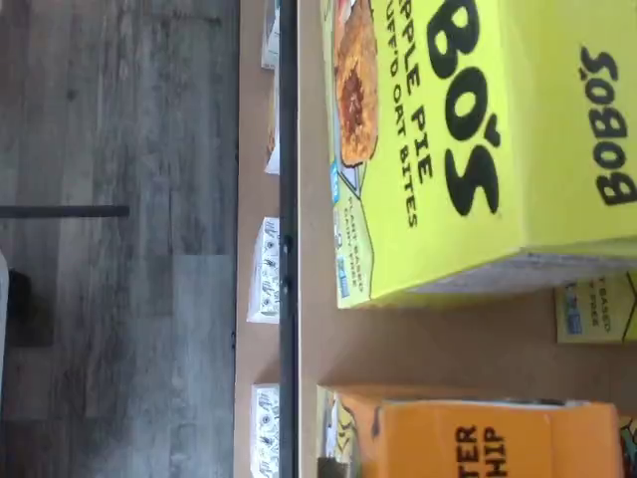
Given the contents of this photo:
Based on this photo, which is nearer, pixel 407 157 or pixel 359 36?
pixel 407 157

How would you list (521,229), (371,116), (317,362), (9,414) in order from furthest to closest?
(9,414)
(317,362)
(371,116)
(521,229)

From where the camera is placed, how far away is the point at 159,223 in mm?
981

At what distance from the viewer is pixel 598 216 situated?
13.1 cm

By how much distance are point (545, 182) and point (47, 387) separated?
0.923 metres

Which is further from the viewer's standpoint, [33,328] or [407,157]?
[33,328]

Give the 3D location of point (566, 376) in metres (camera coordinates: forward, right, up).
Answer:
(0.278, 0.110, -0.058)

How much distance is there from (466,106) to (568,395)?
17.7 centimetres

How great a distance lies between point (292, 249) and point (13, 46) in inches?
36.53

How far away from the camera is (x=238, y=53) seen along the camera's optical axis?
3.502ft

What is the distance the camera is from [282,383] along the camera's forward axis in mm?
309

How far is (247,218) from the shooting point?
3.077 feet

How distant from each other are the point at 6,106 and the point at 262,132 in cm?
41.4

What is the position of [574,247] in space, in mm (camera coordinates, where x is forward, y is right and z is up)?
(131, 54, 1)

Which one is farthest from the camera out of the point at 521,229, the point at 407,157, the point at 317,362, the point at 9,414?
the point at 9,414

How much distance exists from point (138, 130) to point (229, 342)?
0.382 m

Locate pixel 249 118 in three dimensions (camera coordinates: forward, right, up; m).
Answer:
(0.972, -0.126, 0.213)

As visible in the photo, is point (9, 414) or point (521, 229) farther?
point (9, 414)

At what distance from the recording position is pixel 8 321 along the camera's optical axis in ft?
2.955

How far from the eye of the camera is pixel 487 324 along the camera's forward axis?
27.9 centimetres

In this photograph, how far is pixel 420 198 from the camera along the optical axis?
180 mm

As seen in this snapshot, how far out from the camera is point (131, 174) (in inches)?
38.92
